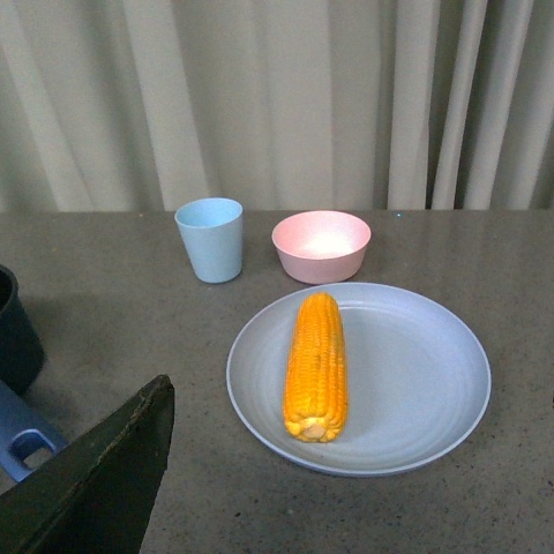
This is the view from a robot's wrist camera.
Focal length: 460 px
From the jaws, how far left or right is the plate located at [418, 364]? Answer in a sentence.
For the fingers to line up with the plate located at [418, 364], the hand should shift 7.7 centimetres to the right.
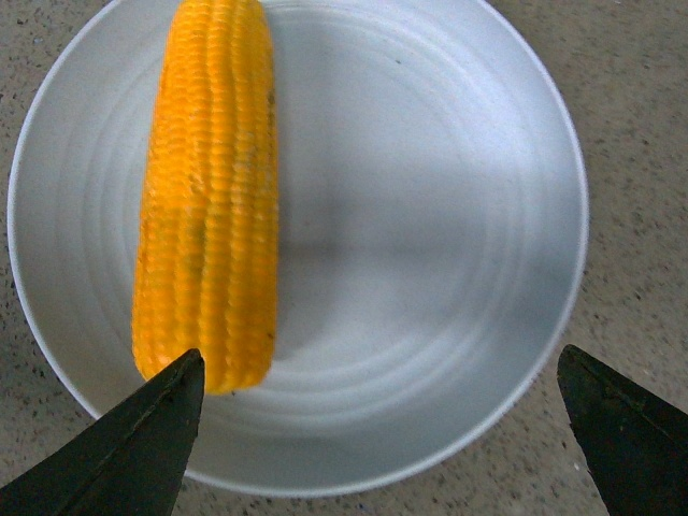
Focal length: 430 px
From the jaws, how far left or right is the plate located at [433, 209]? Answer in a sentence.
For the fingers to line up with the plate located at [433, 209], the hand should shift 3.1 centimetres to the right.
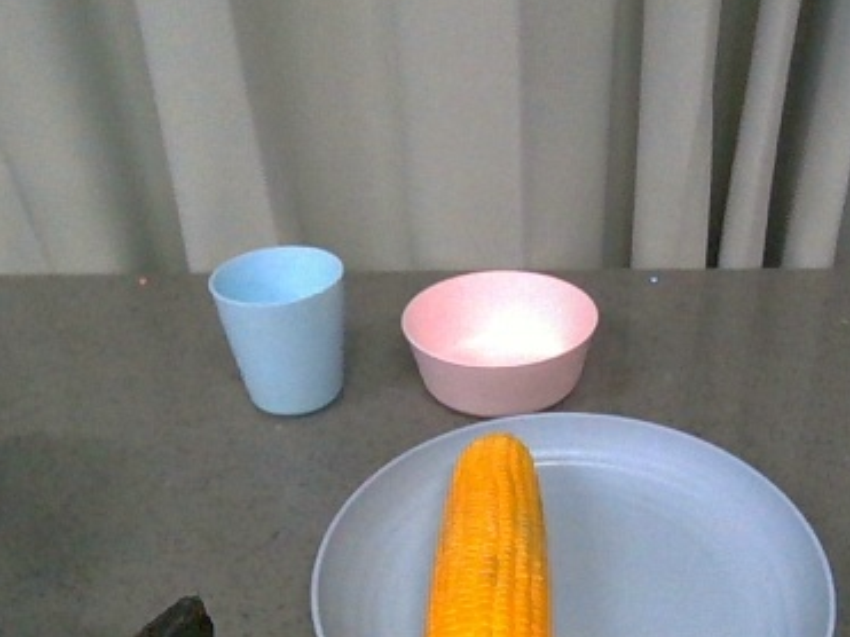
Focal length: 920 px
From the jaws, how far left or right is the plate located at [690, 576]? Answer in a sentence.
For the fingers to line up with the plate located at [690, 576], the hand should shift 7.4 centimetres to the right.
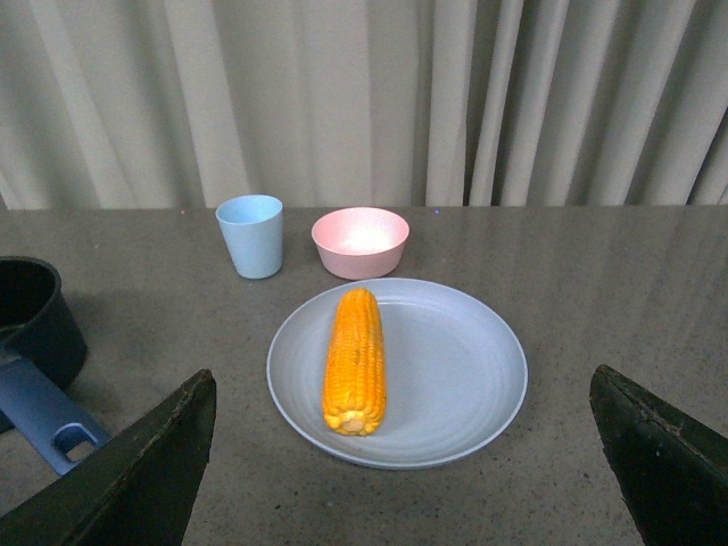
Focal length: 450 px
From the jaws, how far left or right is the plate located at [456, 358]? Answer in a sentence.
For the fingers to line up with the plate located at [456, 358], the hand should shift 7.7 centimetres to the right.
